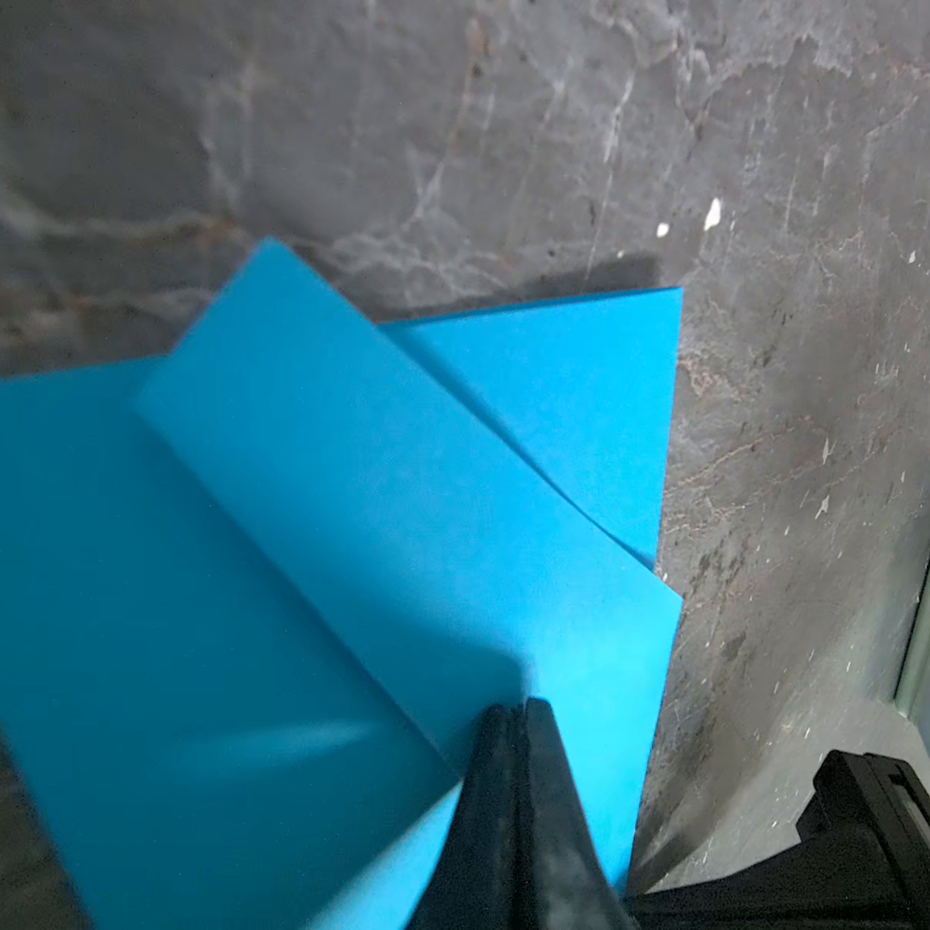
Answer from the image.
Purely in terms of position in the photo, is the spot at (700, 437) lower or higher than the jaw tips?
higher

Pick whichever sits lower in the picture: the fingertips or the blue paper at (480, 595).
the fingertips

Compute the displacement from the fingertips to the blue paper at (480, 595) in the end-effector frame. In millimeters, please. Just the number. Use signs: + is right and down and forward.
(-5, -32, 0)

